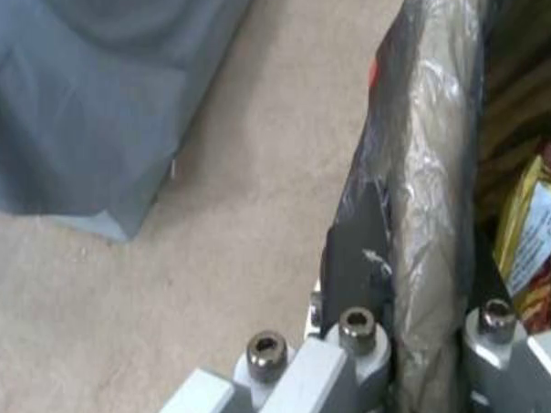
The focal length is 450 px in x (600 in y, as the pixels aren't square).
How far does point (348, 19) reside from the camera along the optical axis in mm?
709

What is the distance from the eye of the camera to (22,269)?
0.656 m

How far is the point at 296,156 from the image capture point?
622 mm

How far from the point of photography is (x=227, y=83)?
2.343 ft

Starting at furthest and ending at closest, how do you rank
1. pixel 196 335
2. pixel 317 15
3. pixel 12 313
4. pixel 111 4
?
pixel 317 15 > pixel 12 313 > pixel 196 335 > pixel 111 4

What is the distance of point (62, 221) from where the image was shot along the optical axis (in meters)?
0.665

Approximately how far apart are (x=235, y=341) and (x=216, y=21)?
319 millimetres

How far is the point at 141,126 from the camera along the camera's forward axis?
1.539 ft

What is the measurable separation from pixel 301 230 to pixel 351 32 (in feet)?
0.898

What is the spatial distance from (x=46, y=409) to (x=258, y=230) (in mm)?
291

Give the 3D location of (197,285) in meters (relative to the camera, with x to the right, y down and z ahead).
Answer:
(-0.094, 0.075, 0.576)

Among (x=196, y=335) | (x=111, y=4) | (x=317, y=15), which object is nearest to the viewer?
(x=111, y=4)

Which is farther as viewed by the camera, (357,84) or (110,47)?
(357,84)

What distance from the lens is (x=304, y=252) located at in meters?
0.557

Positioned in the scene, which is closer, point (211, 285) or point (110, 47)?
point (110, 47)

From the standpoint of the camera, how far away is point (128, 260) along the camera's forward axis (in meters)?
0.619

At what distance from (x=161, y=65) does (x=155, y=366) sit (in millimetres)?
260

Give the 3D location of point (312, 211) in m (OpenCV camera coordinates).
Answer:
(0.050, 0.005, 0.579)

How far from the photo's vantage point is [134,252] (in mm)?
621

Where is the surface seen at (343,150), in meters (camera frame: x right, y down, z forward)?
(0.095, -0.057, 0.605)

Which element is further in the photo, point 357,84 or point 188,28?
point 357,84

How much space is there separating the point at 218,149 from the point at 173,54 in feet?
0.497

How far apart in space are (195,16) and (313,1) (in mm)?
259
